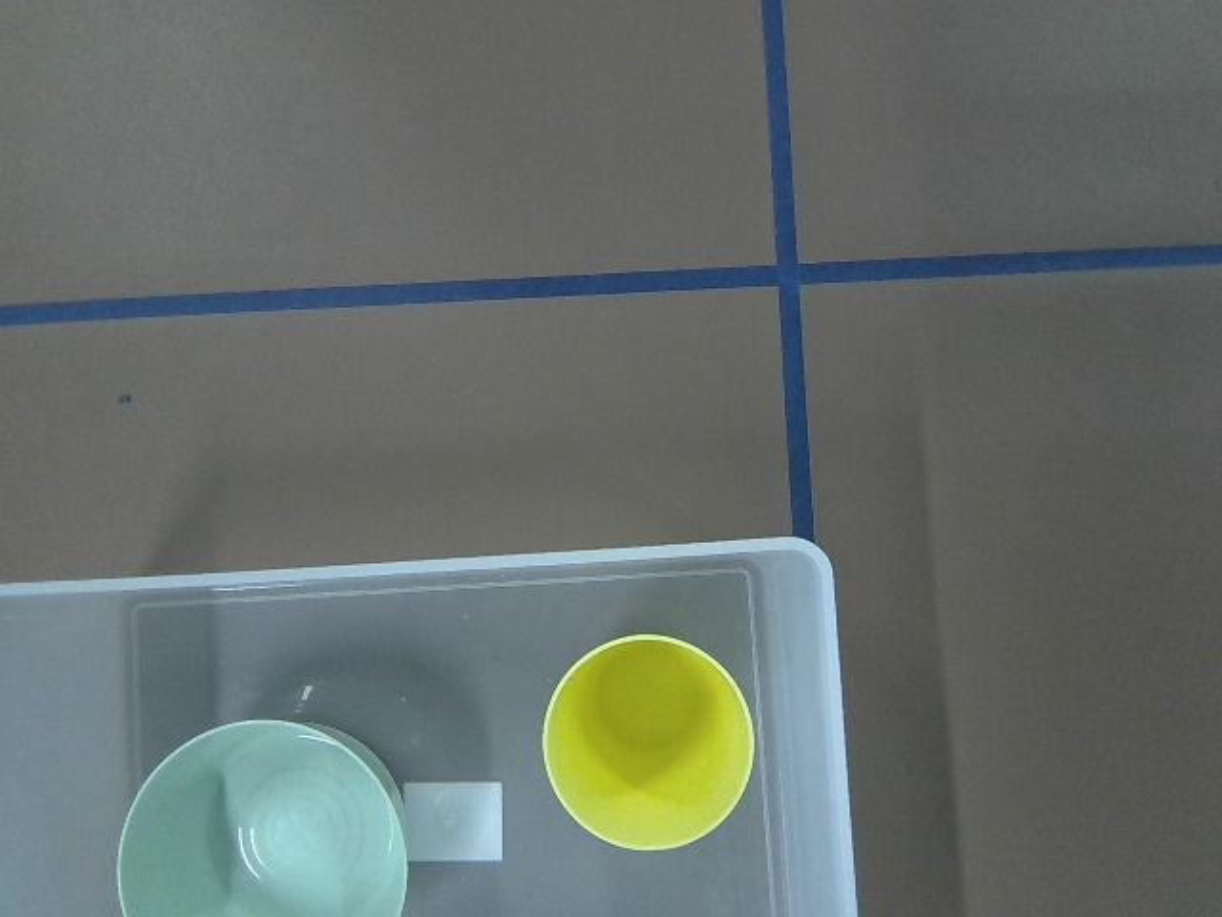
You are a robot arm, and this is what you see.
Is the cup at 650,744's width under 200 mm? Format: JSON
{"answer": true}
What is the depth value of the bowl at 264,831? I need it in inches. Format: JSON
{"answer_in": 16.0}
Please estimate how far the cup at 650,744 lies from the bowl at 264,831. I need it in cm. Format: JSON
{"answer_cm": 18.2}
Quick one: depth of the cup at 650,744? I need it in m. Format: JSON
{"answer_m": 0.402}
